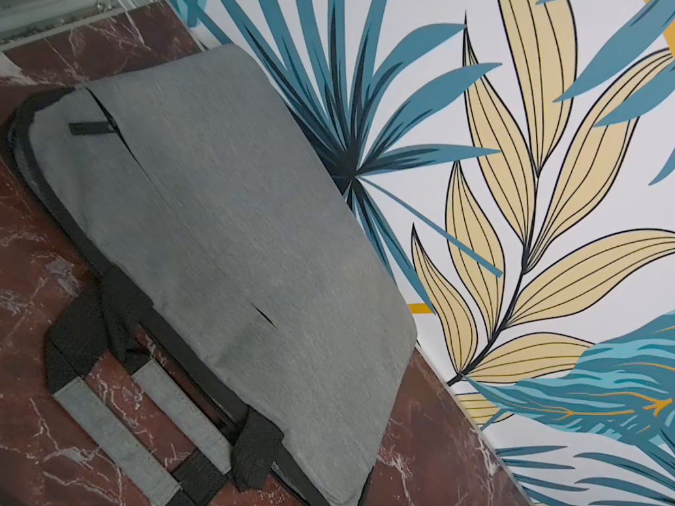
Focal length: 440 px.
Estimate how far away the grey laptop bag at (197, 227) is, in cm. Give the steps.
Physical span: about 34.1 cm
Edge pixels: (157, 67), (263, 483)
Span in the image = sqrt((263 - 157)^2 + (483 - 67)^2) = 429 px
Depth = focal length * physical span / span in the image = 440 * 34.1 / 429 = 35.0 cm
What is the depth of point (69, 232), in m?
0.302
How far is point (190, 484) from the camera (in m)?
0.331
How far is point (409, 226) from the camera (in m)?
0.570
